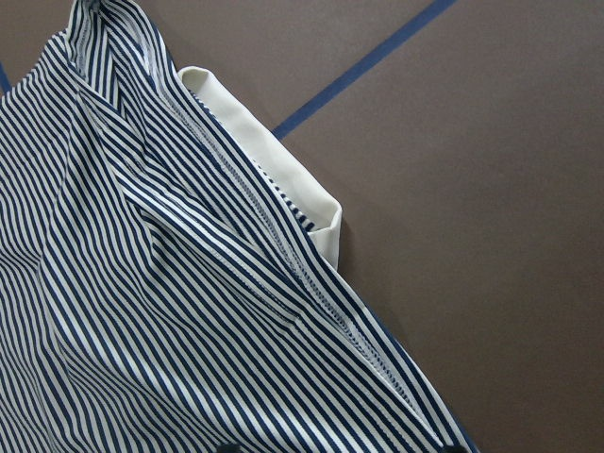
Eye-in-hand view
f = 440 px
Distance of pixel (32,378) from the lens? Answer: 31.5 centimetres
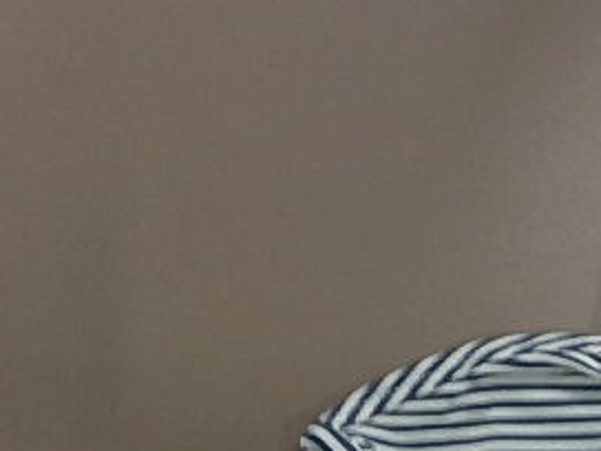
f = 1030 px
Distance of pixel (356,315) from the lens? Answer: 37.6 centimetres
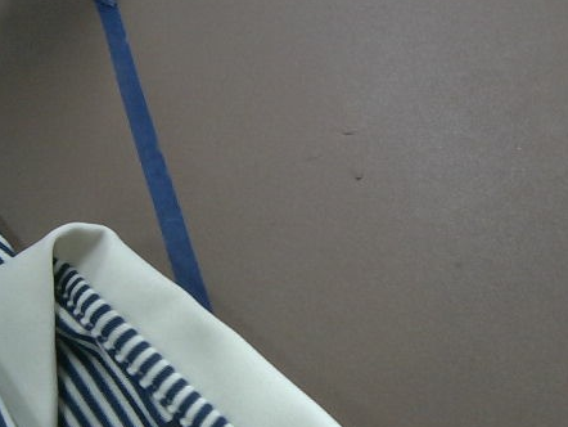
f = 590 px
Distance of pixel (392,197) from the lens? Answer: 22.1 centimetres
